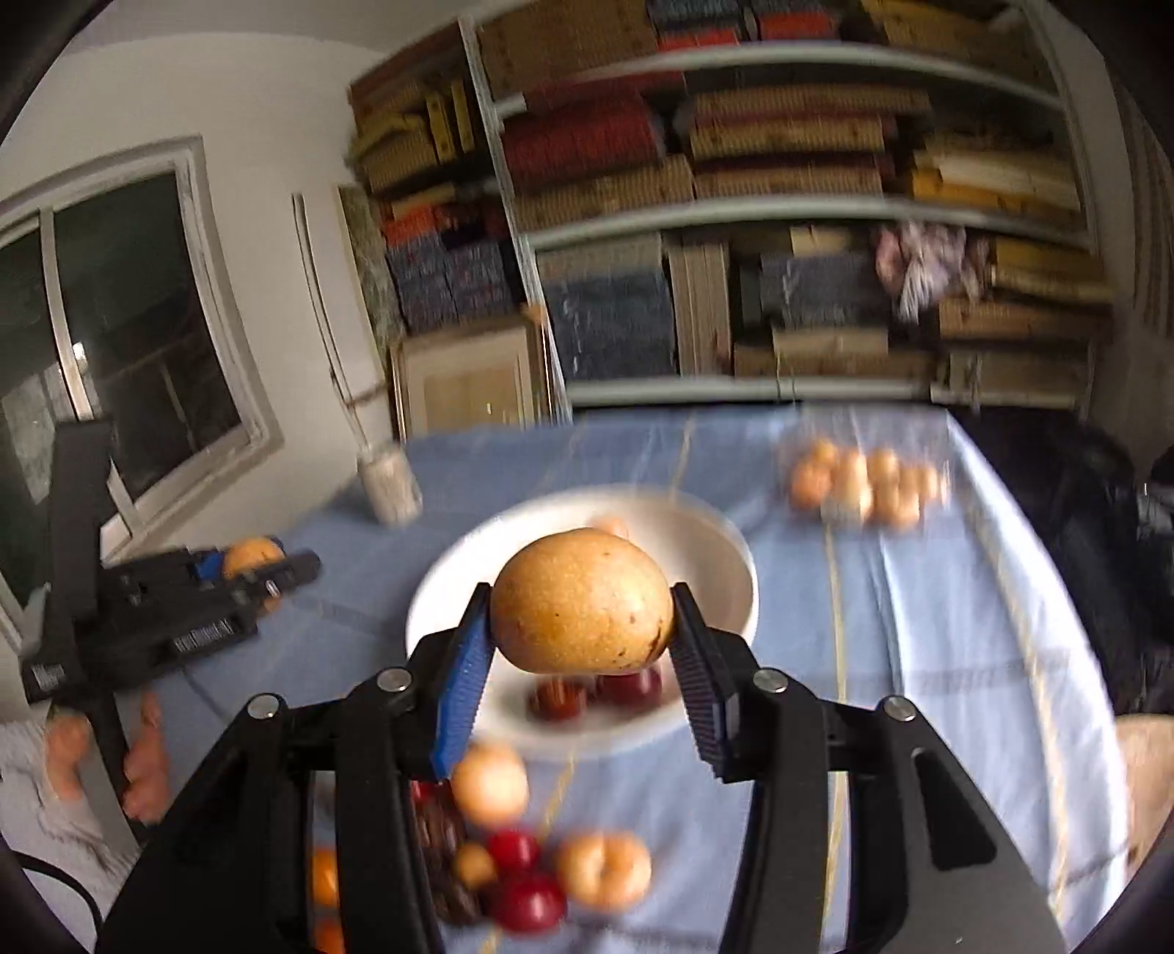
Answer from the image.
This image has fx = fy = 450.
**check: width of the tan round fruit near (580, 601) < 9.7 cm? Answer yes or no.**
yes

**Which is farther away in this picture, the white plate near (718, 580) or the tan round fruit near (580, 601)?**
the white plate

